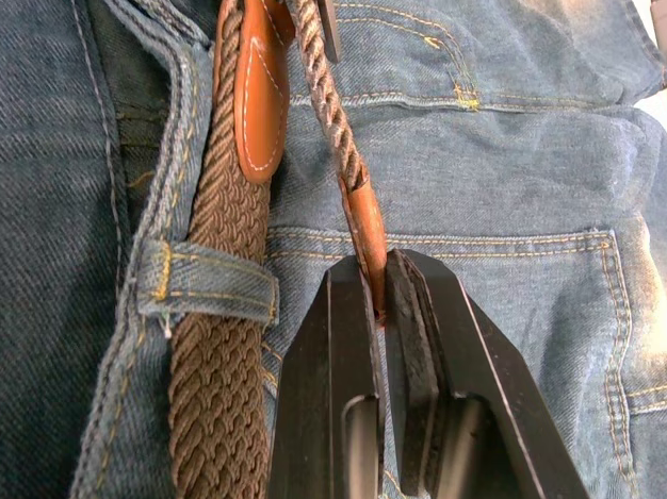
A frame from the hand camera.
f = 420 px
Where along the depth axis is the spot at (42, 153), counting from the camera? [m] Somewhere near 0.100 metres.
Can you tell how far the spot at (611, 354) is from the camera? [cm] It's 20.7 centimetres away.
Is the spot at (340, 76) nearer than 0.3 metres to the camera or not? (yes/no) yes
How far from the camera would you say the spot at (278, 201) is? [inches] Maybe 5.4 inches.
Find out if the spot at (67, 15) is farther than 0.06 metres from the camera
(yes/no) yes
